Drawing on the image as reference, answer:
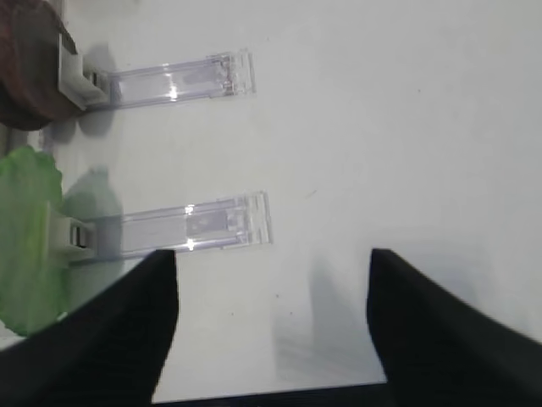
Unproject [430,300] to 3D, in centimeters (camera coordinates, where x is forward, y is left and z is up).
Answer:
(8.8, -3.3, -2.3)

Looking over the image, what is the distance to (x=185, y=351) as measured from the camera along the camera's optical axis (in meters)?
0.28

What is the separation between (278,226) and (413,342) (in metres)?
0.22

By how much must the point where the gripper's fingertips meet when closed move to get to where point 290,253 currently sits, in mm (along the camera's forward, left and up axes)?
(175, -12, -20)

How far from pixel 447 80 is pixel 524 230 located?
0.411 ft

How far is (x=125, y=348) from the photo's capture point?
0.276ft

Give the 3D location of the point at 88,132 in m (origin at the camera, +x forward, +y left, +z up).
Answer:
(0.340, 0.151, 0.047)

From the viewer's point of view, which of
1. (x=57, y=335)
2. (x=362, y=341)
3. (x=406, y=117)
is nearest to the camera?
(x=57, y=335)

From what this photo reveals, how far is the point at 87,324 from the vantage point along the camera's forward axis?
0.08m

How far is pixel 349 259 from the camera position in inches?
11.51

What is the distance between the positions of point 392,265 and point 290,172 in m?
0.21

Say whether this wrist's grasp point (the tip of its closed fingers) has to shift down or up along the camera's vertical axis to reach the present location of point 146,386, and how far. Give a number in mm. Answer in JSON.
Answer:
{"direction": "down", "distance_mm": 20}

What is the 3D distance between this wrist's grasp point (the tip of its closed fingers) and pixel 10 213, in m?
0.17

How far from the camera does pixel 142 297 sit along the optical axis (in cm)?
9.3

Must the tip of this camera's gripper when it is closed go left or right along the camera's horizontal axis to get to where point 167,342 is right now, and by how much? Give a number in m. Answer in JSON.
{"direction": "left", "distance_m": 0.028}

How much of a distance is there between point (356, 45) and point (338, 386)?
258 mm

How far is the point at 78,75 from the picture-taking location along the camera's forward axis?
1.004ft

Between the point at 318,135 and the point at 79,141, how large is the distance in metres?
0.19

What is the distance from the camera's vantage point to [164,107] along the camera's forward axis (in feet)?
1.12

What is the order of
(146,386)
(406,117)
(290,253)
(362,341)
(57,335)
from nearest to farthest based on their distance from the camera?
1. (57,335)
2. (146,386)
3. (362,341)
4. (290,253)
5. (406,117)

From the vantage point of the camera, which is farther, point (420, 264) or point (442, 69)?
point (442, 69)

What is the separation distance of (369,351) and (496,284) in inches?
3.79

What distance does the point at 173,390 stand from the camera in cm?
27.7

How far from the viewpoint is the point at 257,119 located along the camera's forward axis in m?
0.33

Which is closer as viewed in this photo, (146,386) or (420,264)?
(146,386)

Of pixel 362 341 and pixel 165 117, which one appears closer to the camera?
pixel 362 341

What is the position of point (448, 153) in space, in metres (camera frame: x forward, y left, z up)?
(0.309, -0.130, 0.028)
